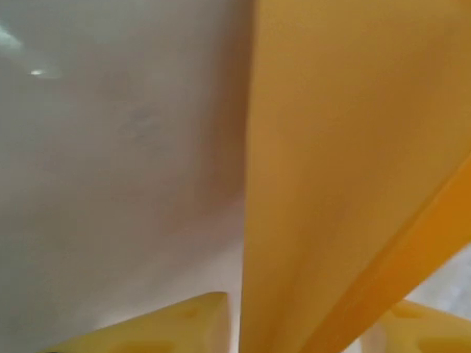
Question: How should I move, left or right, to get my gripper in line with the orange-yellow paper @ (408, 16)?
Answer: Right.

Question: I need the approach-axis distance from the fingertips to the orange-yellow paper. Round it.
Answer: Roughly 2 in.

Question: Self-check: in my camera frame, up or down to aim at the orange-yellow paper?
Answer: Up.

